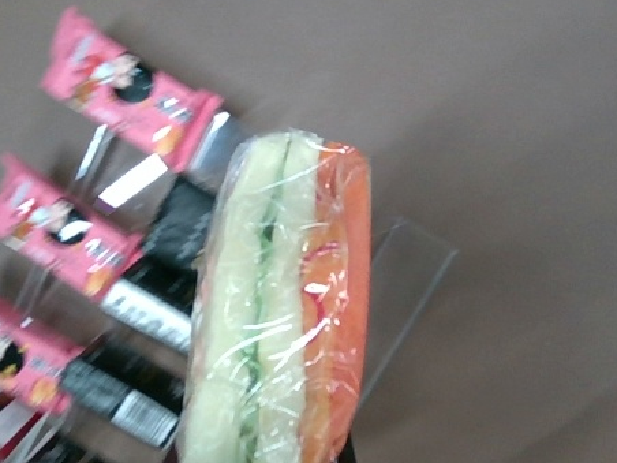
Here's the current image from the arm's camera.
[INFO] depth at the spot at x=336, y=246: 14cm.
[INFO] depth at the spot at x=280, y=415: 12cm.
[INFO] depth at the spot at x=384, y=273: 44cm.
